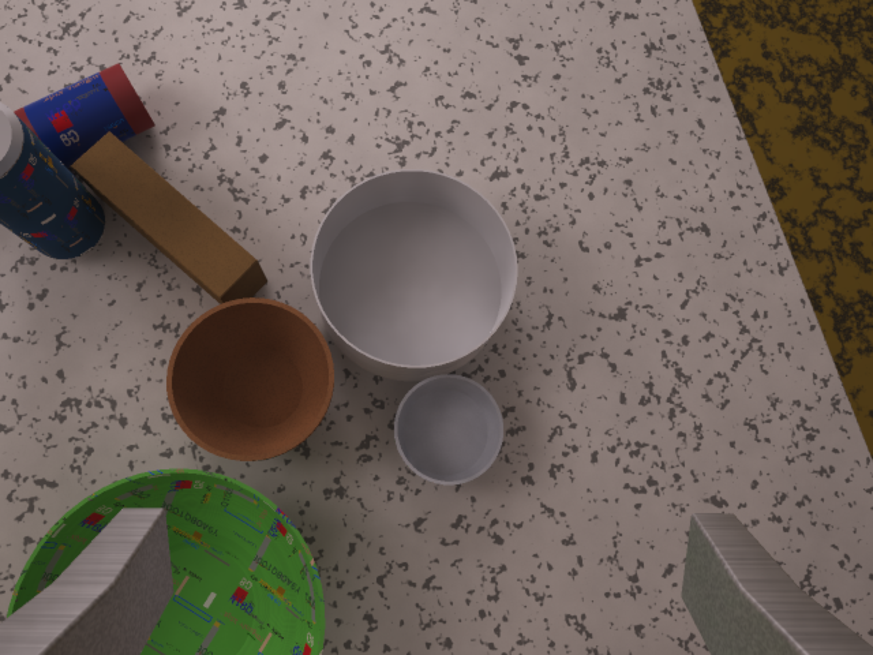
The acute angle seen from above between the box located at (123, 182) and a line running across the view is 41°.
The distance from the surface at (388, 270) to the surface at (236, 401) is 13.9 centimetres.
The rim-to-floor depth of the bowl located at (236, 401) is 5.0 centimetres.
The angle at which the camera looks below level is 76°.
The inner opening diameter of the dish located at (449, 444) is 6.9 centimetres.
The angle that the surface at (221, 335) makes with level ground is 65°.
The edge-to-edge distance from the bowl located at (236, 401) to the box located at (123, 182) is 0.5 centimetres.
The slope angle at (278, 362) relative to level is 1°.
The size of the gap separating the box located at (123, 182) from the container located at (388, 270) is 3.5 centimetres.
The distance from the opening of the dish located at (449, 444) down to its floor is 2.4 centimetres.
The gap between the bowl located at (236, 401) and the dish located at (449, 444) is 4.4 centimetres.
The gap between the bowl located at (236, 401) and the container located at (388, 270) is 0.7 centimetres.
